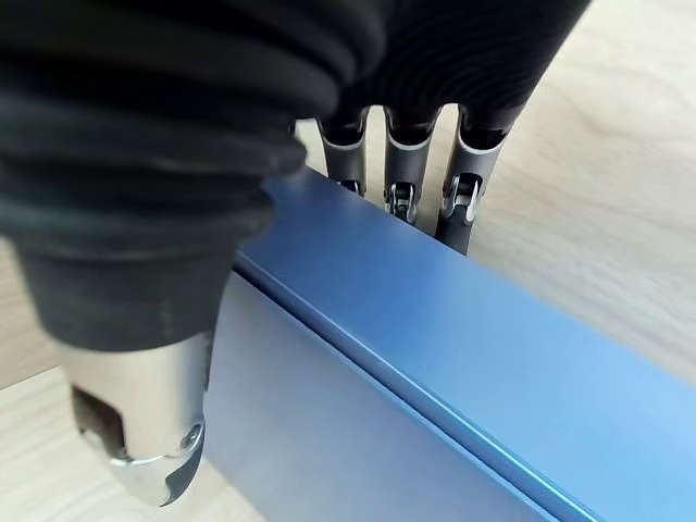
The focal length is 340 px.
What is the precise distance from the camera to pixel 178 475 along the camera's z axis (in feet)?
0.270

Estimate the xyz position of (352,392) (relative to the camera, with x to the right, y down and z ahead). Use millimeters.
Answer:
(5, 30, 91)

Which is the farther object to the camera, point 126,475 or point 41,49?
point 126,475

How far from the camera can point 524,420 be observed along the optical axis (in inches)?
2.97

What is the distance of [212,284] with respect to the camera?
64 millimetres

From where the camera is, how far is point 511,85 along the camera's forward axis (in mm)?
74

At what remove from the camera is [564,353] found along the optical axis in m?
0.095

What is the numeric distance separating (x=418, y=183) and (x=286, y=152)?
8.7cm

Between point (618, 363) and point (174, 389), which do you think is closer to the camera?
point (174, 389)

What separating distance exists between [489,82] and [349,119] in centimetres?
4.2

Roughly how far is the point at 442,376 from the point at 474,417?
1.0 centimetres

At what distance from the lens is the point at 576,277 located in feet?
0.537

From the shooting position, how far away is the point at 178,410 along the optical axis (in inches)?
2.93

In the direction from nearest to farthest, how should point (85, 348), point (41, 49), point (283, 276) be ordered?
point (41, 49) → point (85, 348) → point (283, 276)

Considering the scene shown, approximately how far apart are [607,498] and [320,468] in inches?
3.29

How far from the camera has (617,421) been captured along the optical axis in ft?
0.264

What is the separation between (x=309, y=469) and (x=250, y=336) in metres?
0.058

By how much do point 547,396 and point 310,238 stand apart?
0.235 feet

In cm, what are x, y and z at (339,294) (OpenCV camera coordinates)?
(0.2, 0.4, 8.6)

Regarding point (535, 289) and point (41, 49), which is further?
point (535, 289)

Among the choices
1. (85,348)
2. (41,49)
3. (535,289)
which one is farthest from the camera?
(535,289)

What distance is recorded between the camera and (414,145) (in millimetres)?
114

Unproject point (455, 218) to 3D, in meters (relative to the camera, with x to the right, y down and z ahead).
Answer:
(0.048, -0.023, 0.134)
